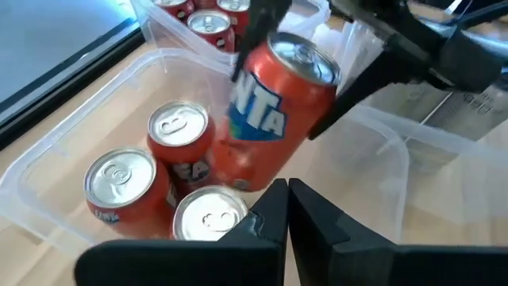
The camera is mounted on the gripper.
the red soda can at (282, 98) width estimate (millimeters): 59
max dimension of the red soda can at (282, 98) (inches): 4.5
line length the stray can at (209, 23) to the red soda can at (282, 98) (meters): 0.241
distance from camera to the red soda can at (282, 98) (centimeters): 15.1
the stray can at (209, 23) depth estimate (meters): 0.337
